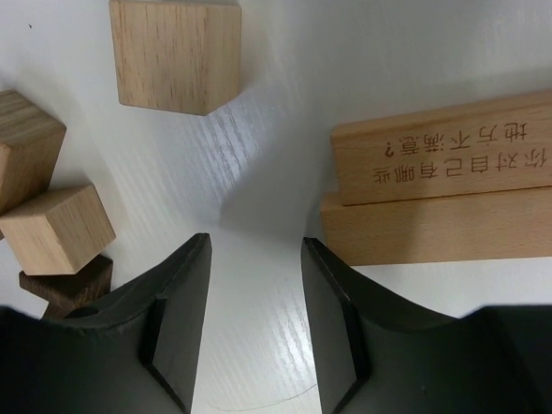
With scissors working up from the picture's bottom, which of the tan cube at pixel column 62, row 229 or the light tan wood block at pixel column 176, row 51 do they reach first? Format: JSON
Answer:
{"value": "the tan cube"}
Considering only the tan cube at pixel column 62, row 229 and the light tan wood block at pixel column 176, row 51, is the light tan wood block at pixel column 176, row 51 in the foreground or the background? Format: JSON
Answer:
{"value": "the foreground"}
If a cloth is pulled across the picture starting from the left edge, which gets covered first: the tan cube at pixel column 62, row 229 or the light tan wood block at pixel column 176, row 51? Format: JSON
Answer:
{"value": "the tan cube"}
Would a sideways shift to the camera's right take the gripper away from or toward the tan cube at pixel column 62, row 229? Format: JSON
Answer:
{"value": "away from"}
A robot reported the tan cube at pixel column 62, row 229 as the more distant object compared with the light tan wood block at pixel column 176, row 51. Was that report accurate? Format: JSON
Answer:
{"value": "yes"}
